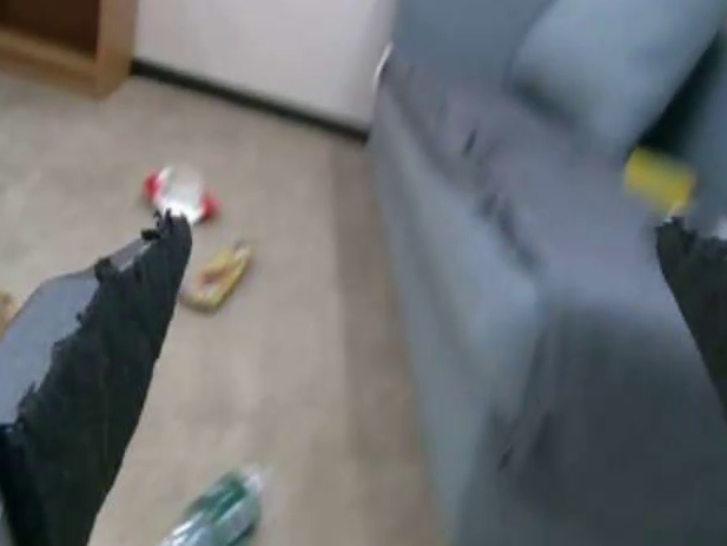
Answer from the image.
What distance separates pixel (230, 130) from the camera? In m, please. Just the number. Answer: 1.747
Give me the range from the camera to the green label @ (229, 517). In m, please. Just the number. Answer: 0.604
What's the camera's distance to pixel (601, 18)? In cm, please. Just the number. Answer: 137.9
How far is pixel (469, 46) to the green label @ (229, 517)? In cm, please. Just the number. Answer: 148.5
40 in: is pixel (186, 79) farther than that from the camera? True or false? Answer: True.
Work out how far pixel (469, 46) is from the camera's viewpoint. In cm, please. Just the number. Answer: 180.4
